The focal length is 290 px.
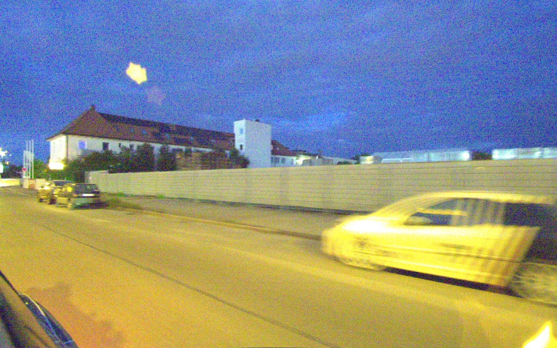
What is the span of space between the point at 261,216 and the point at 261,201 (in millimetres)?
3225

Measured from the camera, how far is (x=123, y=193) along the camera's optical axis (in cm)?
2660

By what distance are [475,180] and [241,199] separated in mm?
10998

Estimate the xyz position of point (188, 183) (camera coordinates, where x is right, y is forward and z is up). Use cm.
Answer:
(-582, 1973, -71)

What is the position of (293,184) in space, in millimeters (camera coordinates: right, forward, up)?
(952, 14028, -524)

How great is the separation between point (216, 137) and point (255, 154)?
9.13m

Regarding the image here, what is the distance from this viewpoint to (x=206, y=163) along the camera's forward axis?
32186mm

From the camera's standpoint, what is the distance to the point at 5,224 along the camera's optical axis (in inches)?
406

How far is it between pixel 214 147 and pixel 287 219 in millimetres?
49704

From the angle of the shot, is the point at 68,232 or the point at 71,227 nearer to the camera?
the point at 68,232

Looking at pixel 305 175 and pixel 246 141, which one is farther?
pixel 246 141

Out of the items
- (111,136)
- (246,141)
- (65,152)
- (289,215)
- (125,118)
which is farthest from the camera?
(246,141)

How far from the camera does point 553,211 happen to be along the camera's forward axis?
361 cm

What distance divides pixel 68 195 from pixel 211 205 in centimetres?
765

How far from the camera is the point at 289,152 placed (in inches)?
3113

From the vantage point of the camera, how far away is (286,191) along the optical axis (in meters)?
14.3

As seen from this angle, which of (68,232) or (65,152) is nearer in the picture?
(68,232)

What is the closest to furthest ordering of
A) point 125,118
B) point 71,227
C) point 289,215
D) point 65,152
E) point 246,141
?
point 71,227 → point 289,215 → point 65,152 → point 125,118 → point 246,141

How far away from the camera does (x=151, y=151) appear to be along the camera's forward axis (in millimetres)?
46080

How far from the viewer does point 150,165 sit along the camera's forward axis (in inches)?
1781

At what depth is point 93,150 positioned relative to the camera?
4222 cm

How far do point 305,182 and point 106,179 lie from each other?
79.2 ft

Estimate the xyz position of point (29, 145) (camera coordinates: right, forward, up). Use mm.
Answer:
(-37926, 44867, 4155)
